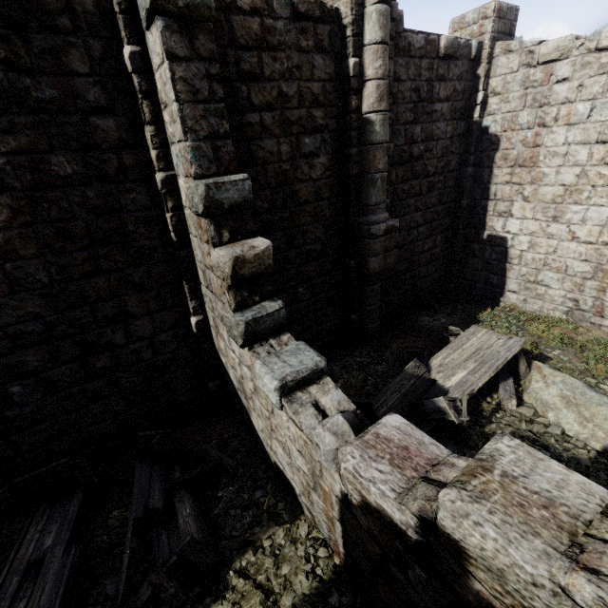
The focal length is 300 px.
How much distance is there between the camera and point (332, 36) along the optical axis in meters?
6.22

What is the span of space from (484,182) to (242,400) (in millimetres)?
9773

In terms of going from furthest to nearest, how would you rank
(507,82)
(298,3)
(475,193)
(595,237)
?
(475,193)
(507,82)
(595,237)
(298,3)

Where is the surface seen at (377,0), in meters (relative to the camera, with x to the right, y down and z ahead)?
(1.45, -5.98, 5.99)

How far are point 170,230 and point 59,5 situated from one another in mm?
3113

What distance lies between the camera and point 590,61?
7074 mm

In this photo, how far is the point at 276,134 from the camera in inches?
244

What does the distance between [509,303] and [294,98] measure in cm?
899

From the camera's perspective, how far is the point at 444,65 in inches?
319

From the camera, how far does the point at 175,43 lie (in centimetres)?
395

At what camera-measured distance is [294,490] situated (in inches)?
187

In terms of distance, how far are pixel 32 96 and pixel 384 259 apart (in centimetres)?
717

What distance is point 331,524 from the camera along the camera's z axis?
388 centimetres

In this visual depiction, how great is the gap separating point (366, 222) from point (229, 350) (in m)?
4.58

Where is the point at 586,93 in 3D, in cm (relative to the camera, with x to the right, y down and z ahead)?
(676, -503, 727)

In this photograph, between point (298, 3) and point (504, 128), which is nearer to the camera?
point (298, 3)

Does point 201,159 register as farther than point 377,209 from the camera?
No

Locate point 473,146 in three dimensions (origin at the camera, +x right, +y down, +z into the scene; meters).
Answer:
(5.26, -4.88, 9.43)

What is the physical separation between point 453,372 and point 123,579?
21.6 feet

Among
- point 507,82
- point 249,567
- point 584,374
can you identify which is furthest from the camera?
point 507,82

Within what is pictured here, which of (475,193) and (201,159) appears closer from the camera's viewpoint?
(201,159)

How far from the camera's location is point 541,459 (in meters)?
2.05

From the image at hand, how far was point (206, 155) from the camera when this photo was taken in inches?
176
